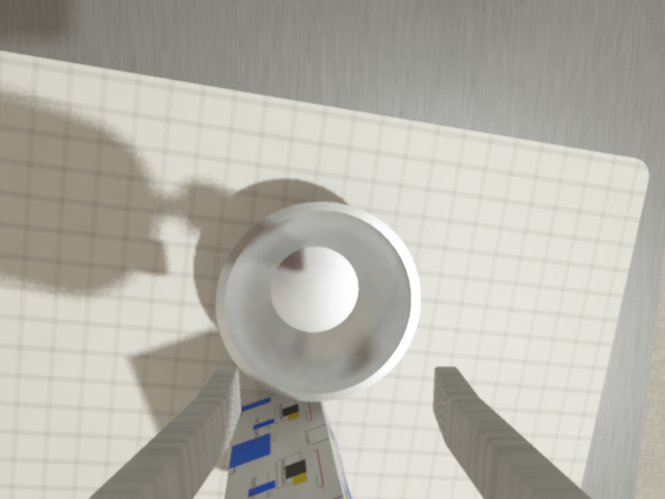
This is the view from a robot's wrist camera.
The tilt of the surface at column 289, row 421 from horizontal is 90°.
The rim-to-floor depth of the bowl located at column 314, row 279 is 3 centimeters.
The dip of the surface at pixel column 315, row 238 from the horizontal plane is 42°.
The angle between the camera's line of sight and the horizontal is 79°.
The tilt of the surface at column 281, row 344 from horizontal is 46°.
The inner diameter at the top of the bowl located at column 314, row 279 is 9 centimeters.
